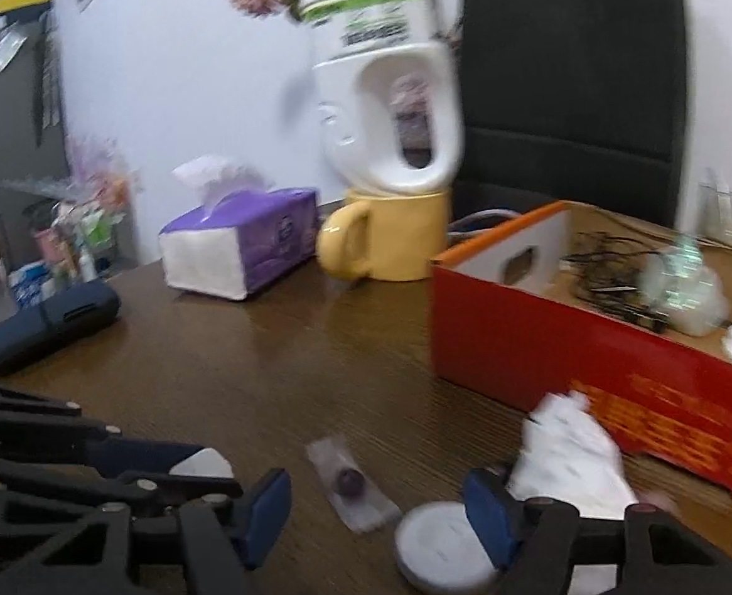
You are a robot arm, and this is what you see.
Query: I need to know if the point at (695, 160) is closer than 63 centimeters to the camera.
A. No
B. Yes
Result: B
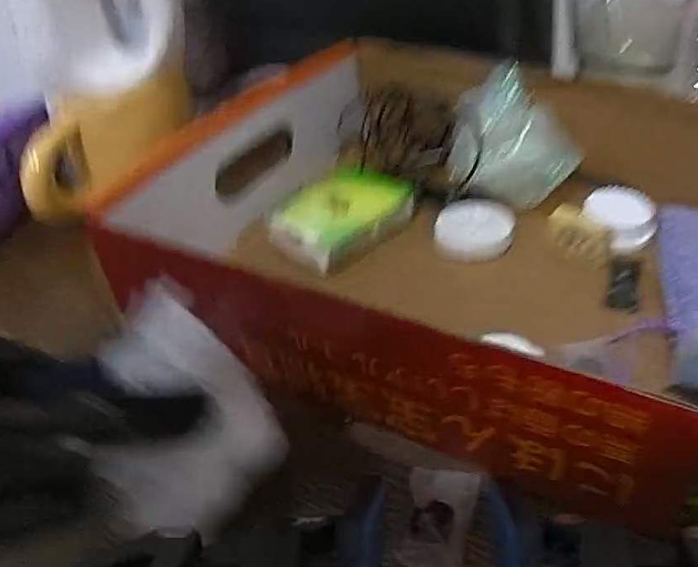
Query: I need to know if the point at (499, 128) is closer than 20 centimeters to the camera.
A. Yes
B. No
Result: B
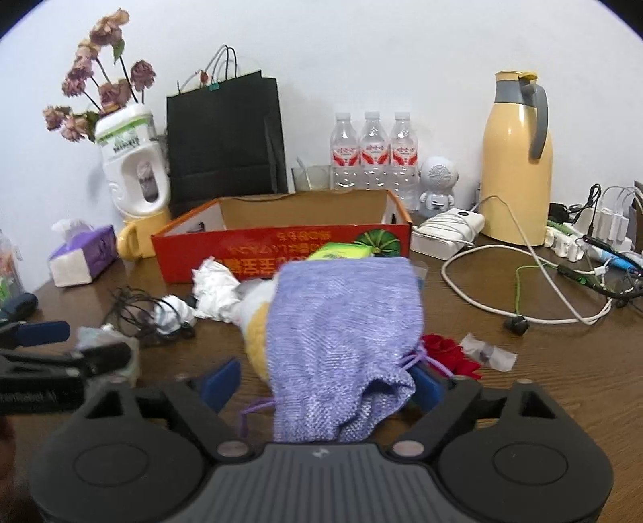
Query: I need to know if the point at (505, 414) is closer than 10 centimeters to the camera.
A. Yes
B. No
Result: A
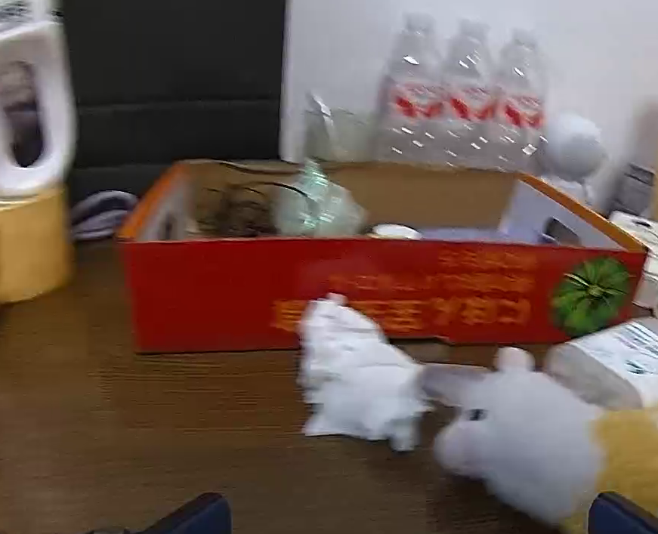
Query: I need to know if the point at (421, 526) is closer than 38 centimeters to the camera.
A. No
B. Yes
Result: B
